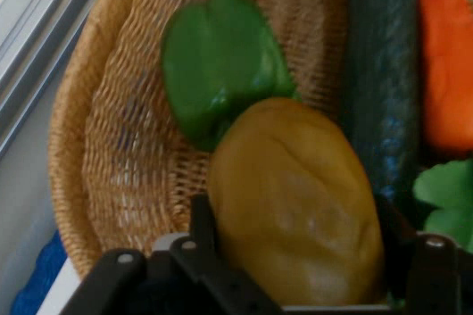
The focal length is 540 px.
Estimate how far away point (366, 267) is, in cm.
14.4
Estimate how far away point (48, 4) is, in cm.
40.7
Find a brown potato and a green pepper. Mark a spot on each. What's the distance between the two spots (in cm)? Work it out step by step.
Brown potato: at (294, 199), depth ≈ 14.9 cm
Green pepper: at (219, 73), depth ≈ 27.6 cm
Offset in the image plane ≈ 4.9 cm
Depth offset = 27.6 − 14.9 = 12.7 cm
Straight-line distance = √(offset in the image plane² + depth offset²) = √(4.9² + 12.7²) = 13.6 cm
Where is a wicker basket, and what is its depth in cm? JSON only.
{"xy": [106, 172], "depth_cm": 29.8}
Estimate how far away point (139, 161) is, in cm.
31.5
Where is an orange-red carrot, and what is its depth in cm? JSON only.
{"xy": [446, 37], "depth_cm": 28.5}
